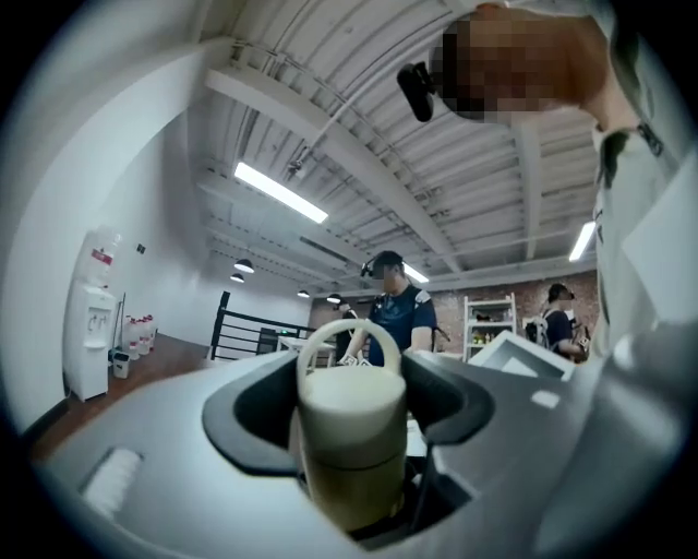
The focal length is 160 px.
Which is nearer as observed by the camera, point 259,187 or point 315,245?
point 259,187

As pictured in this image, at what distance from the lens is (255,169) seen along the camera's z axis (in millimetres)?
1358

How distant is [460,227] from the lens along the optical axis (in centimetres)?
248.2

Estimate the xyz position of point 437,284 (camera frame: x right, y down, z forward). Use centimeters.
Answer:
(231.9, 25.9, 404.8)

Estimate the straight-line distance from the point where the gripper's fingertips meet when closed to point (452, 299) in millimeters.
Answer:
4450

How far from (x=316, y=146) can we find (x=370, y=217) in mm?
1610

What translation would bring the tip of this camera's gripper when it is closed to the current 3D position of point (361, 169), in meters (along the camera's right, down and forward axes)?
(0.105, -1.102, 1.370)

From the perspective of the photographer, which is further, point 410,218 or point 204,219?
point 204,219

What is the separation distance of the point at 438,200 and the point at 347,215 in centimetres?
150.0

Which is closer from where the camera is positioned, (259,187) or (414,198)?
(259,187)

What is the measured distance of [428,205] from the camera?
2220 millimetres

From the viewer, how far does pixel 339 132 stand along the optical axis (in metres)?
1.283

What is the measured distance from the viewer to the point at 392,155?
1.599 metres

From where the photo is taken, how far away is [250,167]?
51.93 inches

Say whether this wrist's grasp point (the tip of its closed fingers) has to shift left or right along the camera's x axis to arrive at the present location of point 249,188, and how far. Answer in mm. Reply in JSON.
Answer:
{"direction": "left", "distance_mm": 1716}

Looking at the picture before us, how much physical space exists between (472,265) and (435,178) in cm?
282.5

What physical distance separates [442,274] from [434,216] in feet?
6.929

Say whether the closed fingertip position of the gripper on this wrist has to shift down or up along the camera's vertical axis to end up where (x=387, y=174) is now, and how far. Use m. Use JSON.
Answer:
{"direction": "up", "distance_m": 1.227}

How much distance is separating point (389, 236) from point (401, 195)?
133.8 cm

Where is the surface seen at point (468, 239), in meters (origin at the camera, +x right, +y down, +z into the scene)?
(2.279, -0.675, 2.742)

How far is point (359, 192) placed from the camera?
2242 mm

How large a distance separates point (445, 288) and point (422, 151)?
3388 mm

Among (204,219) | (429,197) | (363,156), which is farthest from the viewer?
(204,219)

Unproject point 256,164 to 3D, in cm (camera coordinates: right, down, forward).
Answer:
(-131.0, -155.1, 187.5)

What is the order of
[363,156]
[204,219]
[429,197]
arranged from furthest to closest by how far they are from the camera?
[204,219] > [429,197] > [363,156]

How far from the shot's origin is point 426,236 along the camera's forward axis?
7.768 ft

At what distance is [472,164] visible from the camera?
1413mm
